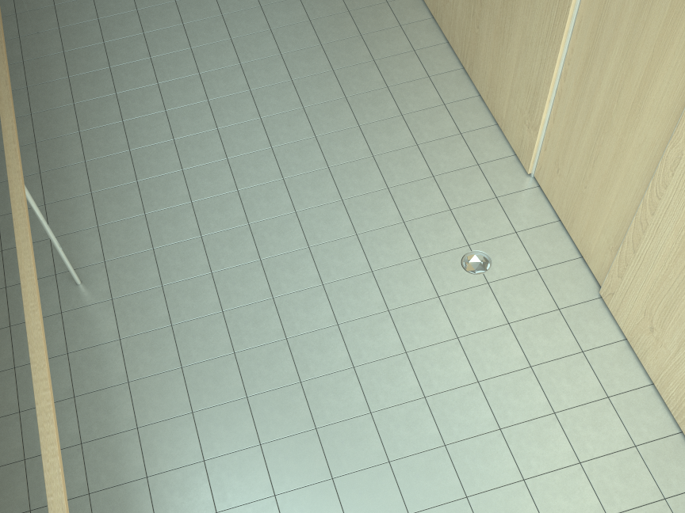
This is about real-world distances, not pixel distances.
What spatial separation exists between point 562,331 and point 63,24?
15.7 ft

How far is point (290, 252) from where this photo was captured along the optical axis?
4539mm

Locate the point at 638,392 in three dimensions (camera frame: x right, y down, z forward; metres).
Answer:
(1.66, 0.74, 3.74)

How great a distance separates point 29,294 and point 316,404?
5.12 ft

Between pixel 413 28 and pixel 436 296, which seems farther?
pixel 413 28

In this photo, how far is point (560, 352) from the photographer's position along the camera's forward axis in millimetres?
3941

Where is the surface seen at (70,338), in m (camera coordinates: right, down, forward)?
(-1.67, 0.49, 4.16)

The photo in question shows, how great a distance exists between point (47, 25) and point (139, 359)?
3480 millimetres

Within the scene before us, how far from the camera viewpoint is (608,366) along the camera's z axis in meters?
3.86

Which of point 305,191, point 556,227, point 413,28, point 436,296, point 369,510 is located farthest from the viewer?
point 413,28

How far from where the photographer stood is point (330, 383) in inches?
152

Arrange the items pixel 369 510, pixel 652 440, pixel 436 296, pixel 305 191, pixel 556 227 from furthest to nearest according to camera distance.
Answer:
pixel 305 191
pixel 556 227
pixel 436 296
pixel 652 440
pixel 369 510

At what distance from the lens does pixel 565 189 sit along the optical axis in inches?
177

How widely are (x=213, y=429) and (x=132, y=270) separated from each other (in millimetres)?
1327

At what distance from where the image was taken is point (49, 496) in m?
2.56

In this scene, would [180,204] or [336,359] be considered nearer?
[336,359]

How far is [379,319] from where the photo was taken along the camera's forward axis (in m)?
4.15

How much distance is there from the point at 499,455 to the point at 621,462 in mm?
647

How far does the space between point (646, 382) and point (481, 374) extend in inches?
36.2

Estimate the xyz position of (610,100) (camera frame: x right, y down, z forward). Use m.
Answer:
(1.38, -0.76, 3.90)

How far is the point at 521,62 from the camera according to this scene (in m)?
4.74

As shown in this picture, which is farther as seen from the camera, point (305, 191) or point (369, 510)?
point (305, 191)

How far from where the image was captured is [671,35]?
338cm
